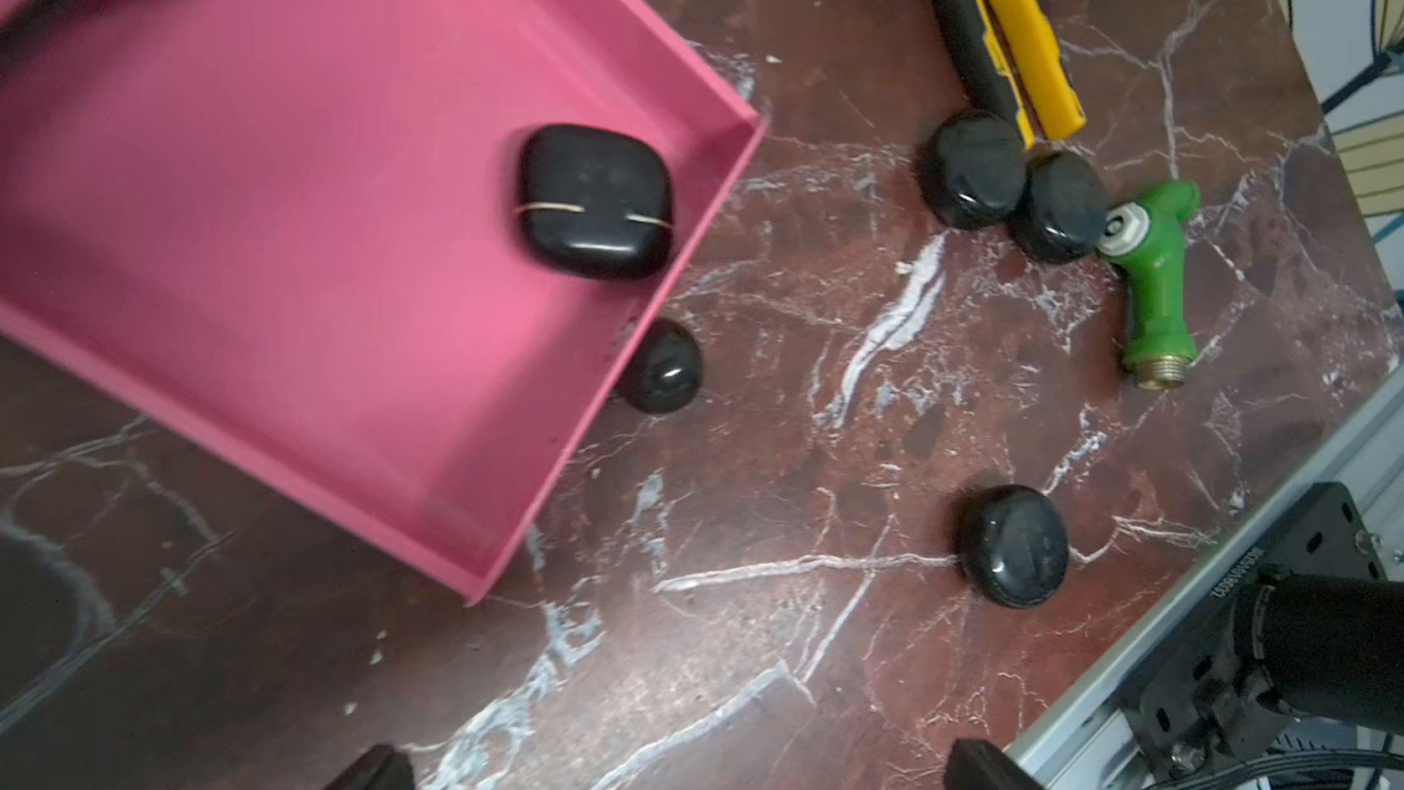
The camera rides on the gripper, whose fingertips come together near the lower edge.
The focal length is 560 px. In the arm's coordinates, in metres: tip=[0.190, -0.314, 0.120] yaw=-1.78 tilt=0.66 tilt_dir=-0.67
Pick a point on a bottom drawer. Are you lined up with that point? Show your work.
Bottom drawer: at (293, 278)
Going straight down, the gripper lands at: (578, 634)
Gap right in the image ≈ -0.089 m
Gap up in the image ≈ 0.106 m
Image right, in the arm's axes = (cos(yaw), sin(yaw)) = (cos(-1.78), sin(-1.78)) = (-0.208, -0.978)
Image up, in the arm's axes = (-sin(yaw), cos(yaw)) = (0.978, -0.208)
Move = gap right × image right + gap up × image up = -0.089 × (-0.208, -0.978) + 0.106 × (0.978, -0.208) = (0.122, 0.065) m
Goal = tip + move = (0.190, -0.314) + (0.122, 0.065) = (0.312, -0.249) m
Length of the move = √(0.122² + 0.065²) = 0.138 m
Lined up (within 0.02 m)? 0.138 ≥ 0.02, so no
